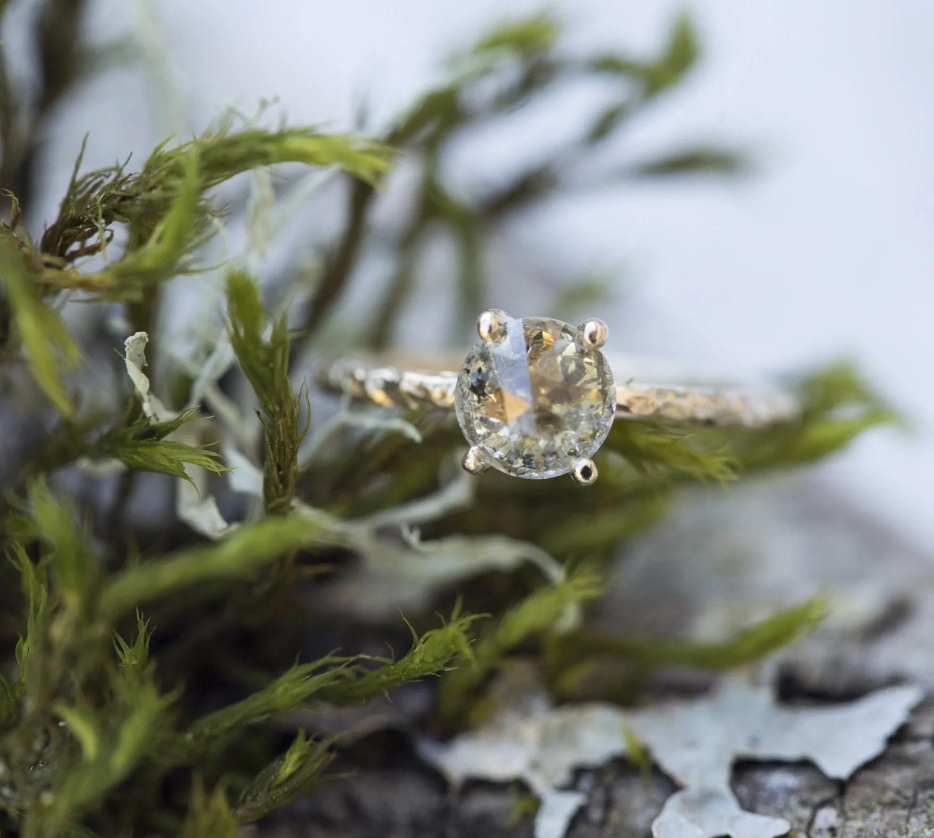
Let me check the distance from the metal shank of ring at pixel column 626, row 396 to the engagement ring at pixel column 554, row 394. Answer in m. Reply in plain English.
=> Around 0.003 m, point to point.
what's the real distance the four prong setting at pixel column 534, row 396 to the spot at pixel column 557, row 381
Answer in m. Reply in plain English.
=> It comes to 0.001 m.
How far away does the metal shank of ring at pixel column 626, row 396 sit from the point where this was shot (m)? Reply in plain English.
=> Roughly 0.054 m from the viewpoint.
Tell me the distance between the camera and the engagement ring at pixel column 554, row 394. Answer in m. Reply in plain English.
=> I'd say 0.053 m.
